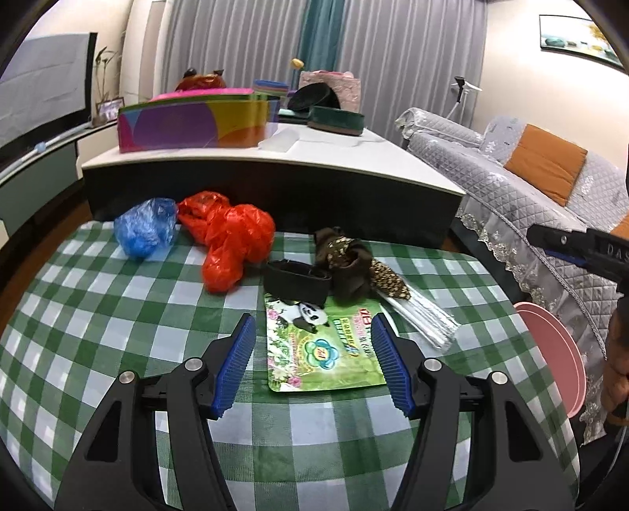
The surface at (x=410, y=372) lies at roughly 7.0 cm from the camera.
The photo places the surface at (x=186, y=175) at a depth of 26.0 cm.
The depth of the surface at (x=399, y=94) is 170.3 cm.
